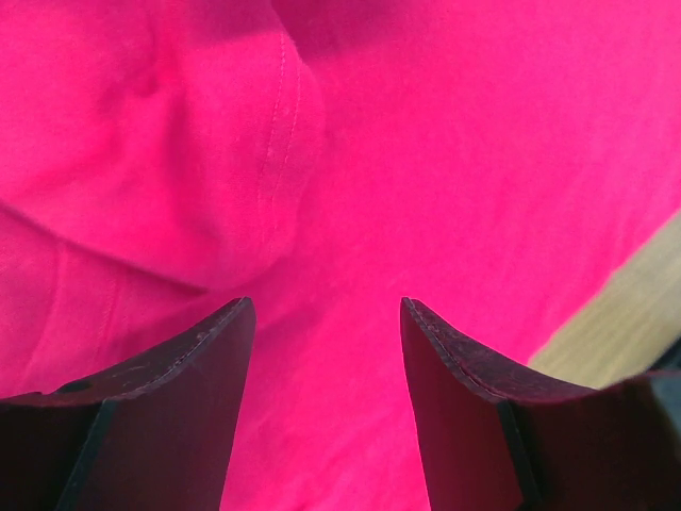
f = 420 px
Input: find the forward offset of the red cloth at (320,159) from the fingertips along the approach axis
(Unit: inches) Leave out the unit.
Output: 2.8
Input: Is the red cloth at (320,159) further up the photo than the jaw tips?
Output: yes
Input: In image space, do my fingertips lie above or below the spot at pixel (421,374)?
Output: above
